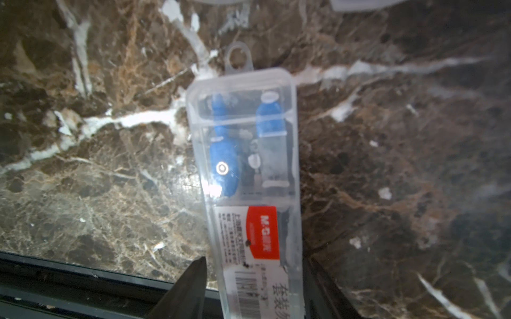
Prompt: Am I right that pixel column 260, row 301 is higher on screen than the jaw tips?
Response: No.

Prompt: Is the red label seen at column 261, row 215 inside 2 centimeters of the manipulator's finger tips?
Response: No.

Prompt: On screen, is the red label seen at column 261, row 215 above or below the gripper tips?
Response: Above.

